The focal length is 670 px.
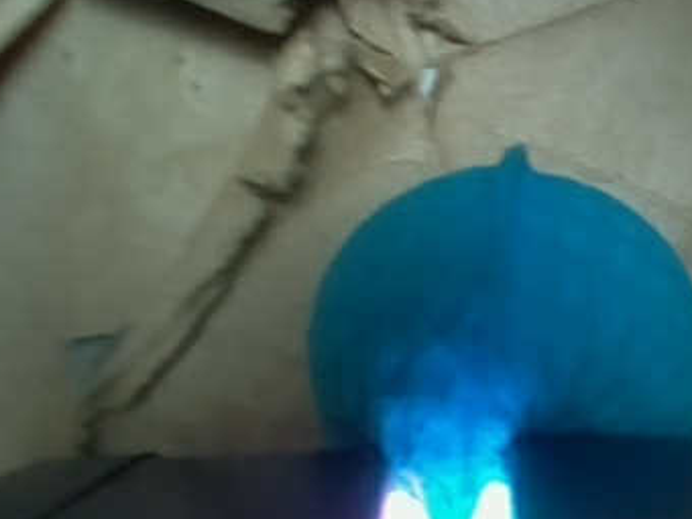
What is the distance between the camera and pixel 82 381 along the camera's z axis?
0.084 meters

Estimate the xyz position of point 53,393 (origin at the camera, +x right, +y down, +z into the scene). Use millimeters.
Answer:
(-36, 16, 85)

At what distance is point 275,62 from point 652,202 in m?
0.047

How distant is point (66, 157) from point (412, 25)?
4.3cm

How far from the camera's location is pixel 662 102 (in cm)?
7.4

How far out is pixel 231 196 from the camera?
0.255 ft

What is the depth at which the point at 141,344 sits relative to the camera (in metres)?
0.082

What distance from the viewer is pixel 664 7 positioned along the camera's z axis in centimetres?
7.3

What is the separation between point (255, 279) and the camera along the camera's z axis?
0.080 meters

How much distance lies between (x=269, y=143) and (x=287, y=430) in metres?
0.034

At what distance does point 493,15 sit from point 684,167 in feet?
0.094

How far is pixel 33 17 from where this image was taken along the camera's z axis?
0.081 m

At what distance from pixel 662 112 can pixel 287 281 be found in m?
0.048

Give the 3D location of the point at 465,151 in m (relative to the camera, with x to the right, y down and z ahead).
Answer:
(0.014, -0.012, 0.077)

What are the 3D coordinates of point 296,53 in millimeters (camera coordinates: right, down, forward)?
(-5, -21, 70)

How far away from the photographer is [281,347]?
0.081 metres

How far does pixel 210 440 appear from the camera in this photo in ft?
0.270
